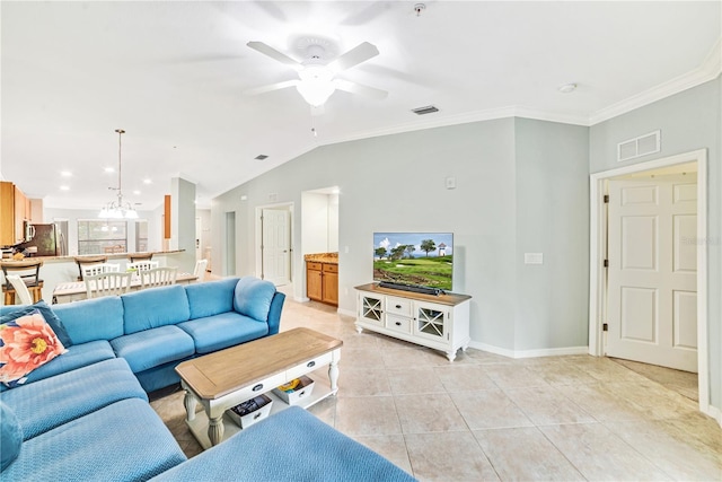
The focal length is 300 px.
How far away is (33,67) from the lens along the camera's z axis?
8.09 ft

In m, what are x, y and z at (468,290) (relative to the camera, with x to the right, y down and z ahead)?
(1.29, 0.59, 3.61)

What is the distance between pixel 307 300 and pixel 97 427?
4414 mm

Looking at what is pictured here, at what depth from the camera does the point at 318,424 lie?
55.3 inches

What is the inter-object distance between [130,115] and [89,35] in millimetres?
1564

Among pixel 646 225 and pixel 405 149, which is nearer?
pixel 646 225

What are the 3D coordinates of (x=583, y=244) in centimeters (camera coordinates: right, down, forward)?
(250, 4, 340)

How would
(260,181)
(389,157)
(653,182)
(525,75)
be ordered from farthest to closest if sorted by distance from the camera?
(260,181) → (389,157) → (653,182) → (525,75)

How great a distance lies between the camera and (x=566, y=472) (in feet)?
5.72

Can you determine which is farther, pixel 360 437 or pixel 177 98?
pixel 177 98

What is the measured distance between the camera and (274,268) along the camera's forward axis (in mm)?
7254

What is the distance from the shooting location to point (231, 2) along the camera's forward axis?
1.85 meters

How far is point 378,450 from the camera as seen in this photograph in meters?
1.91

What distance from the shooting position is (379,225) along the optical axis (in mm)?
4395

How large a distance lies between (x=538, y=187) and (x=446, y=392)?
2.36m

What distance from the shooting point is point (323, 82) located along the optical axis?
2.07 meters

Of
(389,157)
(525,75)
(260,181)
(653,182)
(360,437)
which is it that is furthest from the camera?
(260,181)

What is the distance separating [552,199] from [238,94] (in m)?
3.55

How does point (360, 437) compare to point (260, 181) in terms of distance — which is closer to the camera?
point (360, 437)

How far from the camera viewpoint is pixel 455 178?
3713 millimetres

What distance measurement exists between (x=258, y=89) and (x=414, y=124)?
91.1 inches

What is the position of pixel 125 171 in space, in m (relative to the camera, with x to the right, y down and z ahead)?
(-4.49, -1.33, 5.77)

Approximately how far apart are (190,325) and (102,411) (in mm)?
1377
